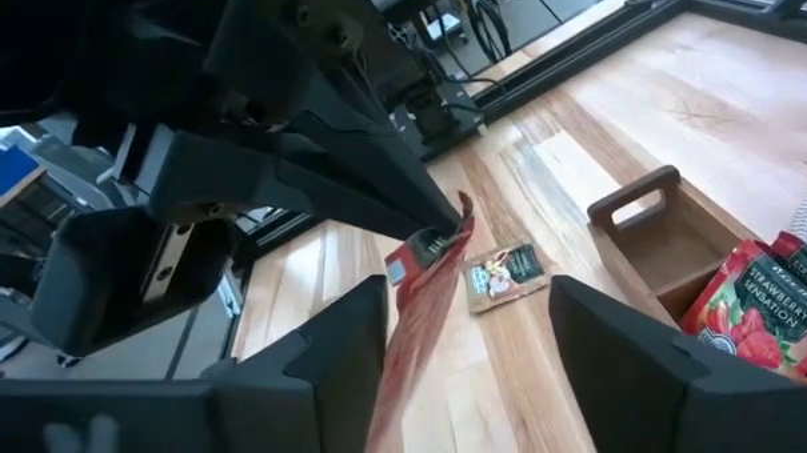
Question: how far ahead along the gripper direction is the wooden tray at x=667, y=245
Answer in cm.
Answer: 21.1 centimeters

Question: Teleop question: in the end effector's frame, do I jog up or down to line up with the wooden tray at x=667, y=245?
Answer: Down

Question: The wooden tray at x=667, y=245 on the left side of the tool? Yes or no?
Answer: No

